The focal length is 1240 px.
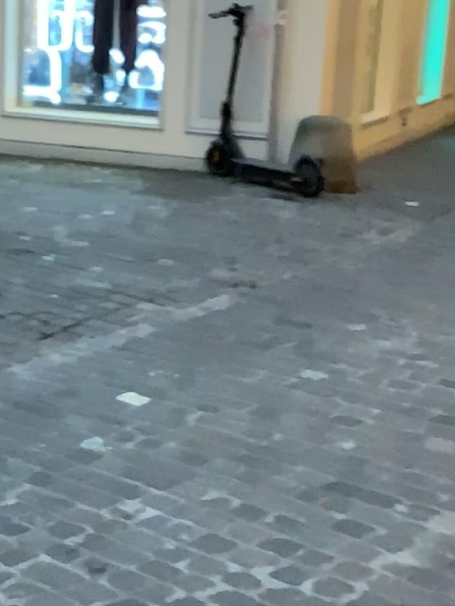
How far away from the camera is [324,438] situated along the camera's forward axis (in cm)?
378

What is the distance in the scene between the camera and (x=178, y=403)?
4057 mm

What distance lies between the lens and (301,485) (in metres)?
3.41

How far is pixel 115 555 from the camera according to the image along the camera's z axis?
9.61 ft
